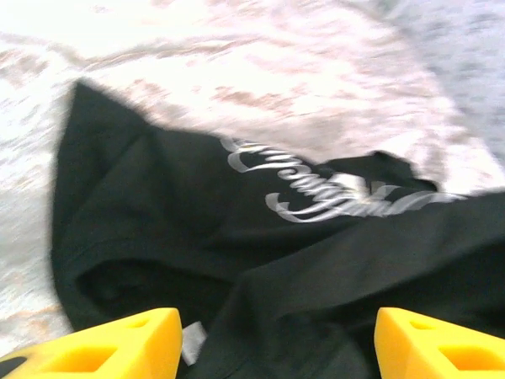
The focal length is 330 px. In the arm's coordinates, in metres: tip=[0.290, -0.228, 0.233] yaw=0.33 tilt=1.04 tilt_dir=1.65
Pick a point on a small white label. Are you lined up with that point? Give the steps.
Small white label: at (194, 333)
Going straight down, the gripper lands at: (175, 373)
Error right in the picture ≈ 0.008 m
Error up in the picture ≈ 0.029 m
Picture right, in the arm's axes = (cos(yaw), sin(yaw)) = (cos(0.33), sin(0.33)) = (0.946, 0.324)
Picture up, in the arm's axes = (-sin(yaw), cos(yaw)) = (-0.324, 0.946)
Move = error right · picture right + error up · picture up = 0.008 · (0.946, 0.324) + 0.029 · (-0.324, 0.946) = (-0.002, 0.030) m
Goal = tip + move = (0.290, -0.228) + (-0.002, 0.030) = (0.288, -0.198) m
Length of the move = √((-0.002)² + 0.030²) = 0.030 m
Lined up (within 0.02 m)? 0.030 ≥ 0.02, so no
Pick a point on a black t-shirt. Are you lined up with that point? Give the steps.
Black t-shirt: at (273, 248)
Going straight down, the gripper lands at: (175, 373)
Error right in the picture ≈ 0.056 m
Error up in the picture ≈ 0.091 m
Picture right, in the arm's axes = (cos(yaw), sin(yaw)) = (cos(0.33), sin(0.33)) = (0.946, 0.324)
Picture up, in the arm's axes = (-sin(yaw), cos(yaw)) = (-0.324, 0.946)
Move = error right · picture right + error up · picture up = 0.056 · (0.946, 0.324) + 0.091 · (-0.324, 0.946) = (0.023, 0.104) m
Goal = tip + move = (0.290, -0.228) + (0.023, 0.104) = (0.313, -0.124) m
Length of the move = √(0.023² + 0.104²) = 0.107 m
Lined up (within 0.02 m)? 0.107 ≥ 0.02, so no
